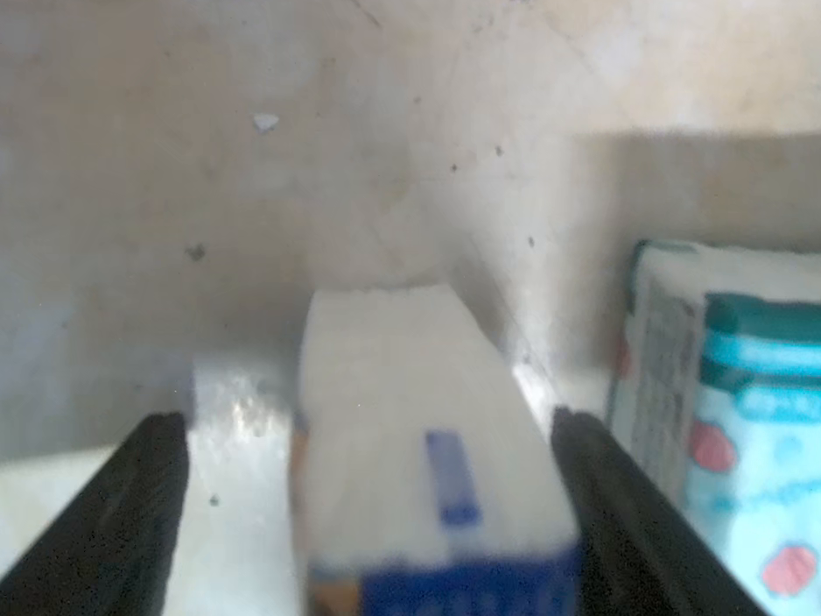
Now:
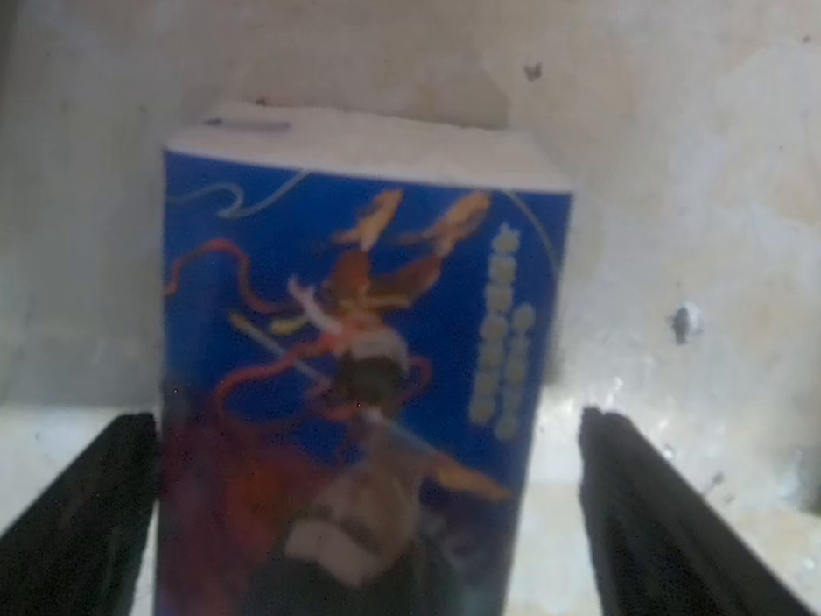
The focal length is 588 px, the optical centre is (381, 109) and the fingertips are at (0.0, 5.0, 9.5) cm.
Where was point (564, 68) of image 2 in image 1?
[226, 243]
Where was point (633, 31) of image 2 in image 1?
[284, 196]
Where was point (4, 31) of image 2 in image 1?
out of view
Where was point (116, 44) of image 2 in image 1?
out of view
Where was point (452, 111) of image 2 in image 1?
[123, 307]
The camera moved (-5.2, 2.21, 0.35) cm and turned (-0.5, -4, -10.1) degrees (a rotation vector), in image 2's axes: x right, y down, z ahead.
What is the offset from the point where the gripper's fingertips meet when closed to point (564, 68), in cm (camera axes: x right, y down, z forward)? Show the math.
Match in image 1: (226, 243)
Lens distortion: small
Without the rotation = (226, 243) rotated by (0.5, 4, 10.1) degrees = (249, 210)
Parallax in x = 249 - 564 = -315 px
Pixels from centre = 249 - 381 = -132 px
Depth = (focal length * move right - pixels from centre * move ahead) / parallax = (588 * (-5.2) - (-132) * 0.35) / (-315) = (-3057.6 - (-46.2)) / (-315) = -3011.4 / (-315) = 9.6 cm
Right of the camera = (x - centre x) * depth / focal length = (564 - 381) * 9.6 / 588 = 3.0 cm
Down from the camera = (y - centre y) * depth / focal length = (68 - 109) * 9.6 / 588 = -0.7 cm
From the fingertips = (right, down, depth) - fingertips = (3.0, -0.7, 9.6) - (0.0, 5.0, 9.5) = (3.0, -5.7, 0.1) cm
Between the fingers? no
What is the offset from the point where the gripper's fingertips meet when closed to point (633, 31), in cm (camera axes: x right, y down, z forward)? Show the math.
Match in image 1: (284, 196)
Lens distortion: small
Without the rotation = (284, 196) rotated by (0.5, 4, 10.1) degrees = (313, 175)
Parallax in x = 313 - 633 = -320 px
Pixels from centre = 313 - 381 = -68 px
Depth = (focal length * move right - pixels from centre * move ahead) / parallax = (588 * (-5.2) - (-68) * 0.35) / (-320) = (-3057.6 - (-23.8)) / (-320) = -3033.8 / (-320) = 9.5 cm
Right of the camera = (x - centre x) * depth / focal length = (633 - 381) * 9.5 / 588 = 4.1 cm
Down from the camera = (y - centre y) * depth / focal length = (31 - 109) * 9.5 / 588 = -1.3 cm
From the fingertips = (right, down, depth) - fingertips = (4.1, -1.3, 9.5) - (0.0, 5.0, 9.5) = (4.1, -6.3, 0.0) cm
Between the fingers? no
